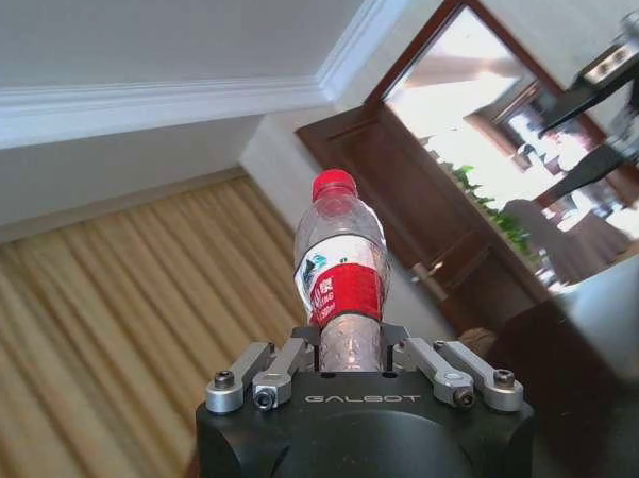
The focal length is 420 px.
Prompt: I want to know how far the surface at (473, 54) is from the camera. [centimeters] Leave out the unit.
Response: 249

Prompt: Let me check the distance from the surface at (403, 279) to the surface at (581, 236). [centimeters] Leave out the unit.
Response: 97

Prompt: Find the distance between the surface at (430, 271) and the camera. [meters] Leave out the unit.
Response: 2.28

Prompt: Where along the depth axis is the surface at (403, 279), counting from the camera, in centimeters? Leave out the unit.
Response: 231

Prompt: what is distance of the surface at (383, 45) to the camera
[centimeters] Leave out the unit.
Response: 277

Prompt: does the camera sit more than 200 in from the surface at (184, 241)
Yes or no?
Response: No.

